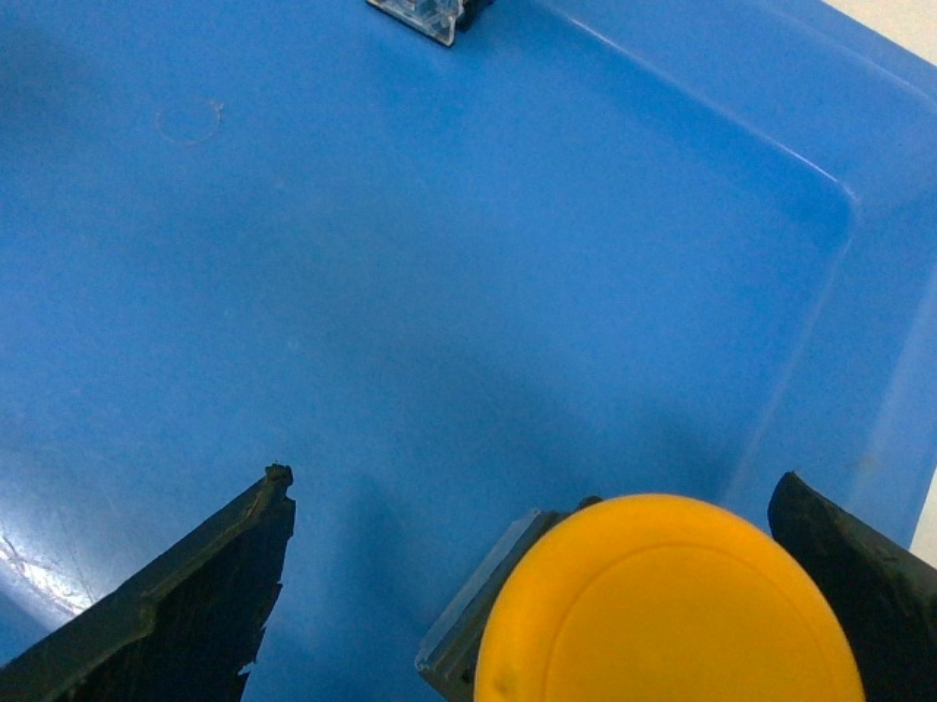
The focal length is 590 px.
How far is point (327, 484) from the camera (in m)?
0.128
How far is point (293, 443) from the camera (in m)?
0.130
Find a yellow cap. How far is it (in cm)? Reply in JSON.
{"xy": [674, 612], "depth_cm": 6.1}
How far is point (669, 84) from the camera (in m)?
0.185
